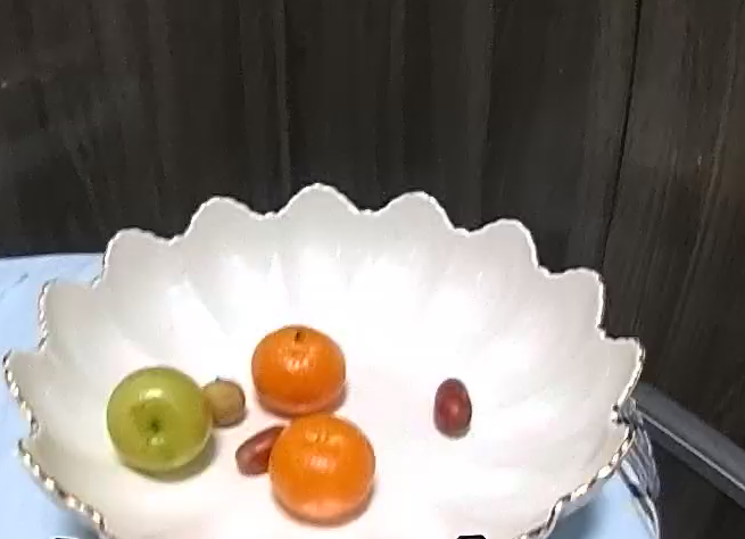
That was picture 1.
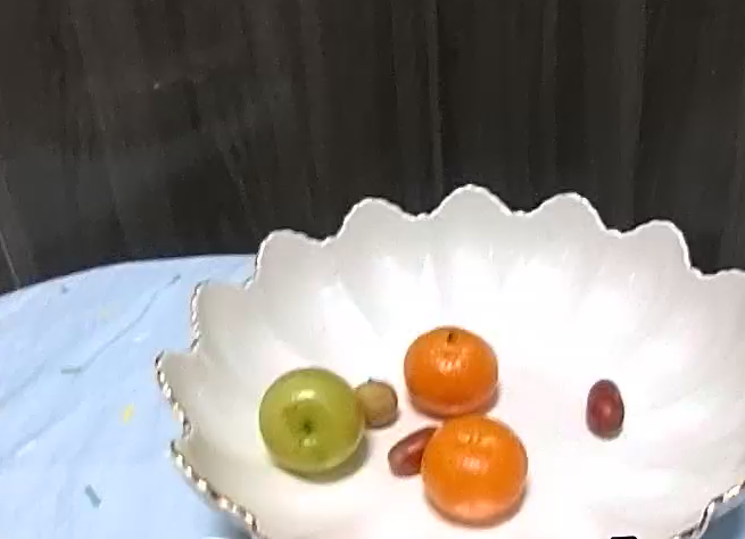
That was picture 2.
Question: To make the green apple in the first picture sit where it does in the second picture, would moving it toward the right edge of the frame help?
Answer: Yes

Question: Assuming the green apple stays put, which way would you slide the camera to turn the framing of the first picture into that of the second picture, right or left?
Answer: Left

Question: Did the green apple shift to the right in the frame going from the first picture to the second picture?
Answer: Yes

